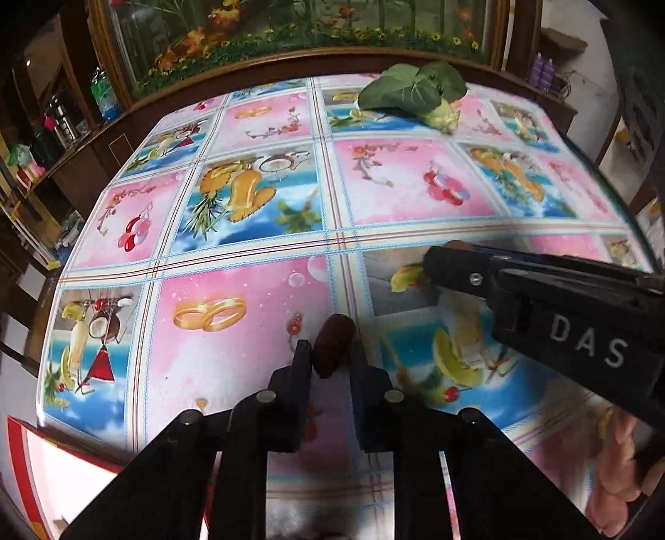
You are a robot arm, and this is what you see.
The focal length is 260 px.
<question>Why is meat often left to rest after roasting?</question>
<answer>So its juices redistribute</answer>
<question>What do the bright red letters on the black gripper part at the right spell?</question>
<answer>The letters spell DAS, but they are pale grey rather than bright red.</answer>
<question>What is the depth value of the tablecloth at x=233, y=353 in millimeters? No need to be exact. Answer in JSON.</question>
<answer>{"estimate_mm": 134}</answer>
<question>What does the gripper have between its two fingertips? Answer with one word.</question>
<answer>Date</answer>
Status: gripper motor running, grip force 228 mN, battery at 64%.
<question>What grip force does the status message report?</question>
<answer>The reported grip force is 228 mN.</answer>
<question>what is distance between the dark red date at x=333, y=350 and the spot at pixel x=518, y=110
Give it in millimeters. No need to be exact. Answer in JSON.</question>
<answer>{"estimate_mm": 524}</answer>
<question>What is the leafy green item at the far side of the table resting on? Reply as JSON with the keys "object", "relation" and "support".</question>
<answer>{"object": "leafy green item", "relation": "on", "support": "tablecloth"}</answer>
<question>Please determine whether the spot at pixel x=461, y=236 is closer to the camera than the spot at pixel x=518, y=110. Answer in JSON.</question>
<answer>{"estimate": true}</answer>
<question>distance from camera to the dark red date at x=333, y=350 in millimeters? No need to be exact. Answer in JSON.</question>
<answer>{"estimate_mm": 116}</answer>
